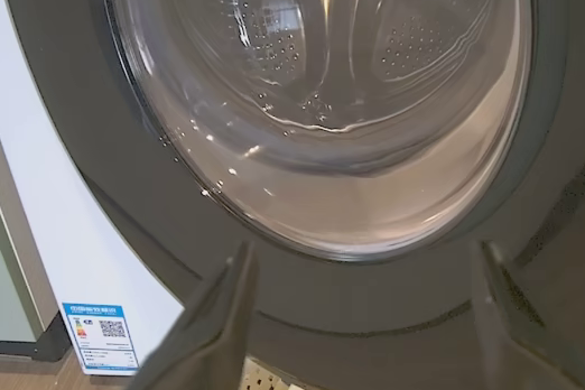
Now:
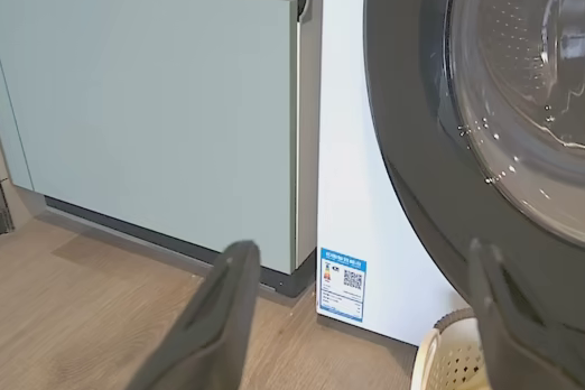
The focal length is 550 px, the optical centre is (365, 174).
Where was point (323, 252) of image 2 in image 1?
[67, 307]
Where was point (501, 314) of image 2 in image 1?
on the gripper
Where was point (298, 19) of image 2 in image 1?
out of view
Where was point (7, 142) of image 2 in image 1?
out of view
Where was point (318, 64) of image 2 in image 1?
out of view
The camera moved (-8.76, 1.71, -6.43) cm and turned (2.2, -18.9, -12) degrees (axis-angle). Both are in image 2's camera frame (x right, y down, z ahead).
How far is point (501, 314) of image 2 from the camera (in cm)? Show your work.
Same point in image 1: it moves with the camera, so can't triangulate
Estimated depth ≈ 7.9 cm
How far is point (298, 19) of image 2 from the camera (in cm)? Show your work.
Same point in image 1: out of view, so can't triangulate
Estimated depth ≈ 59.0 cm
